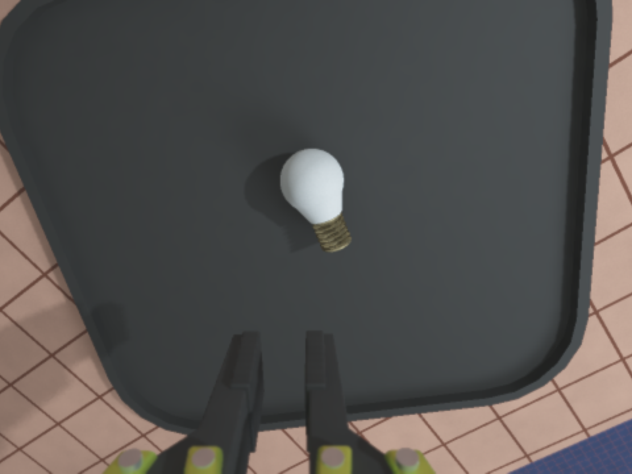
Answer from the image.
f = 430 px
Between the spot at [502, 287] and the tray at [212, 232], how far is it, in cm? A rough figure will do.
~17 cm

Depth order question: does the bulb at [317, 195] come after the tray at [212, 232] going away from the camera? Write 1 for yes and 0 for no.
0

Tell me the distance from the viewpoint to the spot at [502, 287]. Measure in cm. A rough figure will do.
Its depth is about 25 cm.

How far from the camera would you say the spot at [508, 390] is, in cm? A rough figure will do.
The spot at [508, 390] sits about 27 cm away.

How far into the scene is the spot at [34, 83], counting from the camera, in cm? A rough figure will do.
About 21 cm from the camera.

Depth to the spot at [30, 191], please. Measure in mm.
Somewhere near 223 mm.

